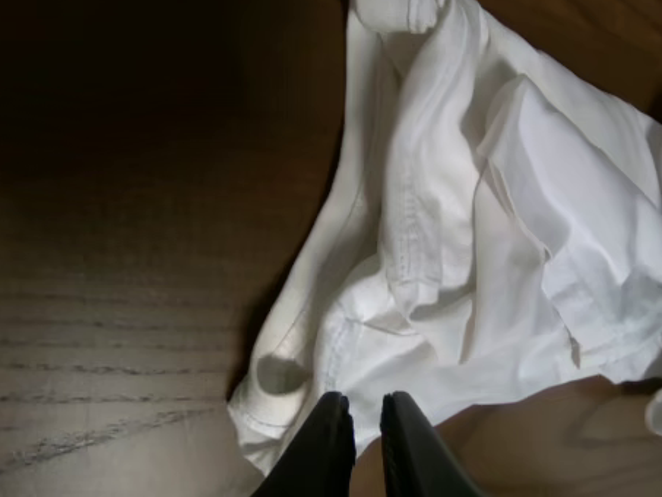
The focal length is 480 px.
What's the range from the camera to the garment at x=510, y=217? -> 18.6 cm.
What's the camera depth reading for the spot at pixel x=279, y=421? -> 17.5 cm.
In the actual world, the garment at x=510, y=217 is how far from the spot at pixel x=279, y=421? -> 11.9 cm.
